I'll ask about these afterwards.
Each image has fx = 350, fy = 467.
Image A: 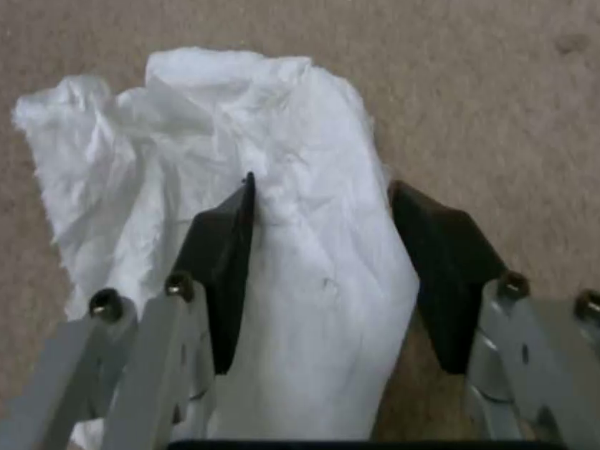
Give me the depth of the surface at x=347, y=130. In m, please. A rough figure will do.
0.13 meters
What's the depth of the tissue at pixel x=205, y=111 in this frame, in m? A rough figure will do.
0.15 meters
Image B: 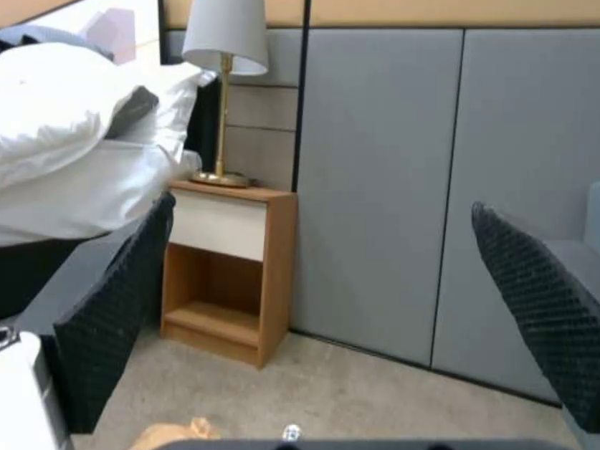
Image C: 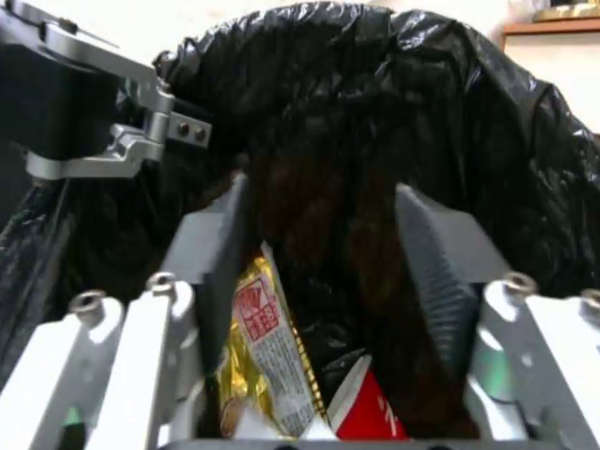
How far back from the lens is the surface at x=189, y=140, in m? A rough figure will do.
0.17 meters
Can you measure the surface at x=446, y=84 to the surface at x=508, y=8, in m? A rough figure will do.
0.79 meters
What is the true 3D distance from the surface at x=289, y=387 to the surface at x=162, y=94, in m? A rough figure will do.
0.14 meters
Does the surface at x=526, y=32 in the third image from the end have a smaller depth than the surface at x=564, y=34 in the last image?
yes
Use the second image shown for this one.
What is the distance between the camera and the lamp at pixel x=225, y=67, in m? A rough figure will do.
1.19 meters
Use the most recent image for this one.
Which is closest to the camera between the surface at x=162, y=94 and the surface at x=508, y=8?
the surface at x=162, y=94
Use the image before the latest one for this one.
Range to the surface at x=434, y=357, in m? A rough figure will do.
1.20 meters
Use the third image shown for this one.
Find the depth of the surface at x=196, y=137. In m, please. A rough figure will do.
0.17 meters
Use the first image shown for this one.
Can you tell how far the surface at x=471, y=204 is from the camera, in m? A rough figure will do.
0.16 meters
